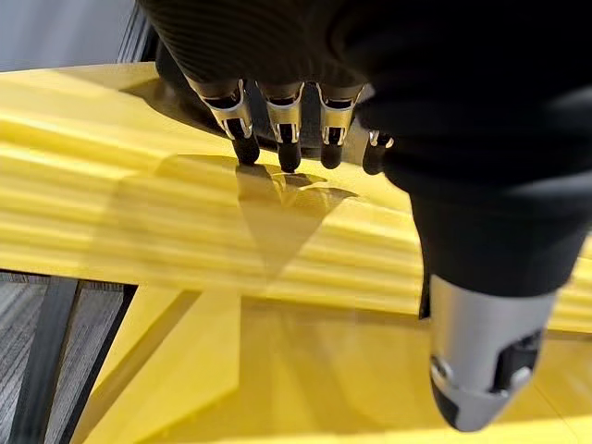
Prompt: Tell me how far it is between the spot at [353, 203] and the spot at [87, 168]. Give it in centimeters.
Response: Approximately 11.2 centimeters.

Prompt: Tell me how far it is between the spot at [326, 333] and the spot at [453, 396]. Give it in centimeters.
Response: Approximately 43.3 centimeters.

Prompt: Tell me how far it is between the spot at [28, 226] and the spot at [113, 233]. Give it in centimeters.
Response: Approximately 3.1 centimeters.

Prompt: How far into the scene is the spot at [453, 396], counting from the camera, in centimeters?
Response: Approximately 7.4 centimeters.

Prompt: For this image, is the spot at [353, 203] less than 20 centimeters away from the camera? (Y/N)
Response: Y.

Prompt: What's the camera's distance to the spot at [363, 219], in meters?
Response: Approximately 0.141 meters.

